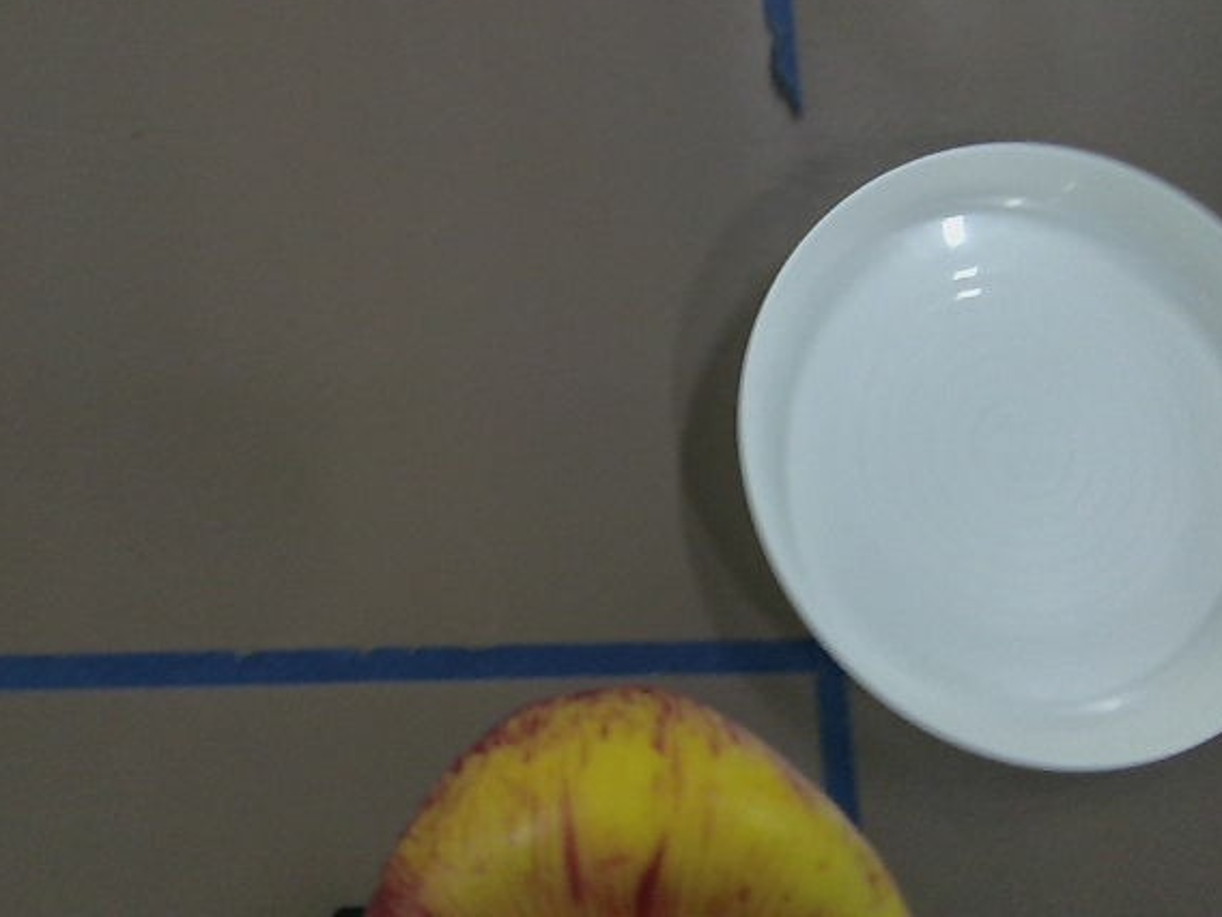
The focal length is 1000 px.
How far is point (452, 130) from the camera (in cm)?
31.1
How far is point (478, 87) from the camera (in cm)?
31.4
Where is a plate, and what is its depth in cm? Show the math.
Pixel: (986, 377)
Endpoints: (985, 145), (985, 754)
Apparent size = 754 - 145 = 609 px
Actual size ~ 17.7 cm
Distance from the camera = focal length * actual size / apparent size = 1000 * 17.7 / 609 = 29.1 cm
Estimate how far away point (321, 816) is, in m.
0.279
